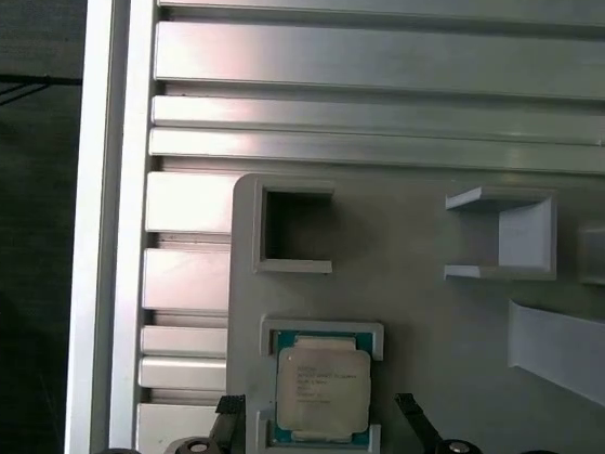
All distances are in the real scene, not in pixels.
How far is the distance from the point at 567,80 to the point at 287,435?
232 mm

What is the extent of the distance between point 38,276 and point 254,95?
105.6 centimetres

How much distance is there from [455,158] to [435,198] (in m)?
0.03

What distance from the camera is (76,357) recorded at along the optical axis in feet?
0.71

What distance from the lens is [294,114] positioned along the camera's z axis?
0.746 ft

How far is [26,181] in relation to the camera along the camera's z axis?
42.24 inches

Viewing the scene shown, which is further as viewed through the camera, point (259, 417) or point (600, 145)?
point (600, 145)

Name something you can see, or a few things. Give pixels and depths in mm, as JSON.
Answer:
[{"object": "cpu", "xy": [323, 387], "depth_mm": 196}]

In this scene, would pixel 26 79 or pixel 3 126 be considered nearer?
pixel 26 79

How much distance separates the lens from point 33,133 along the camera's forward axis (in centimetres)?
108.4

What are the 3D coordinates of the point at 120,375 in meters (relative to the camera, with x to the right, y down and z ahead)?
(-0.094, 0.076, 0.216)

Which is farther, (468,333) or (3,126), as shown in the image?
(3,126)

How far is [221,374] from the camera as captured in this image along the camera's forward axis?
217mm

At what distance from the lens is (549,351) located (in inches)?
7.33

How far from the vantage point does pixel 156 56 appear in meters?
0.23

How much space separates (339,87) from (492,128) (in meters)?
0.08

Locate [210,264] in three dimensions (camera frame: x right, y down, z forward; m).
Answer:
(-0.048, 0.020, 0.221)

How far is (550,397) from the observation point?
0.704 feet
